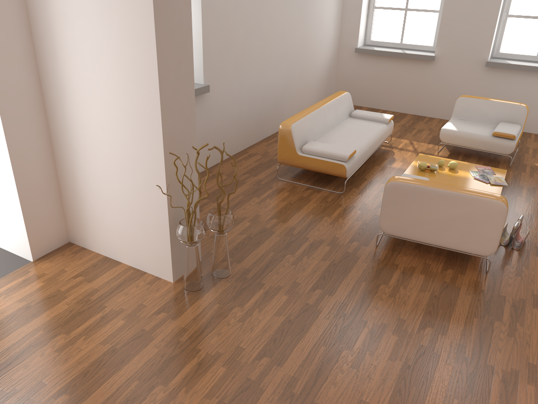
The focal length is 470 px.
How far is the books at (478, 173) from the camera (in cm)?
521.8
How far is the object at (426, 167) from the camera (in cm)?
530.3
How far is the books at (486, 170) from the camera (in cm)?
534.4
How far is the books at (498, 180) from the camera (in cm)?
505.1
